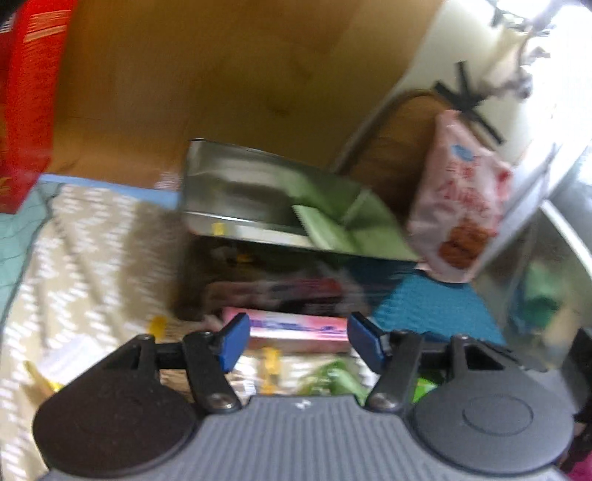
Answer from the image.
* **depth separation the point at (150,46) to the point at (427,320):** 5 inches
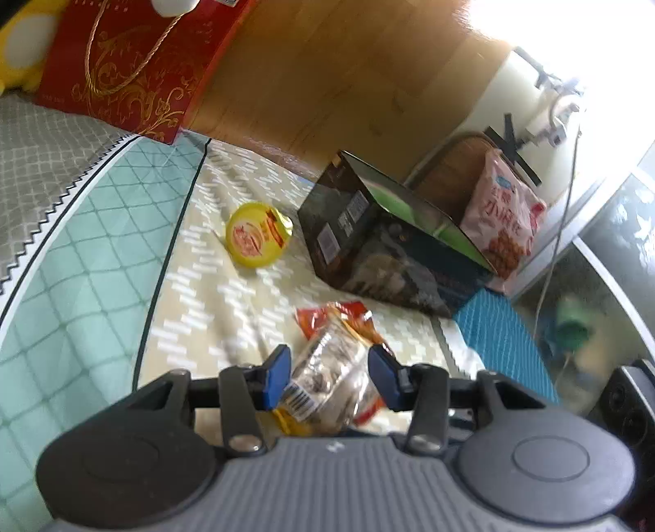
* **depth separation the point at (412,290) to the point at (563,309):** 12 inches
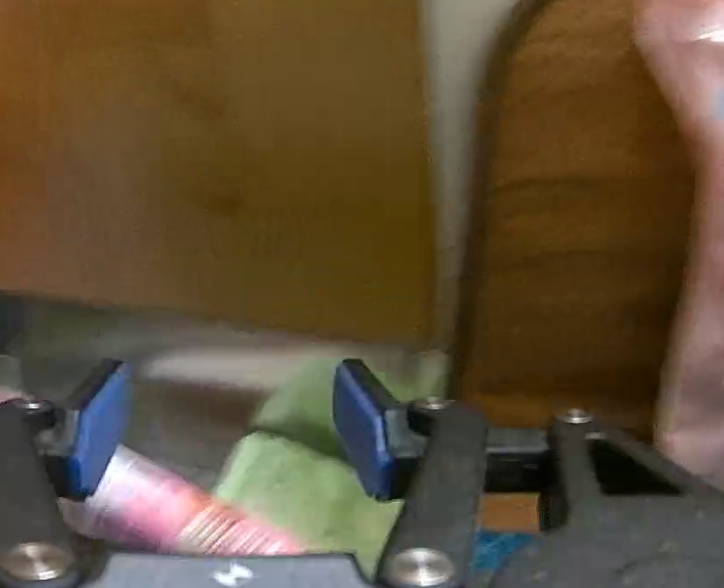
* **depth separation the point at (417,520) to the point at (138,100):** 9 inches
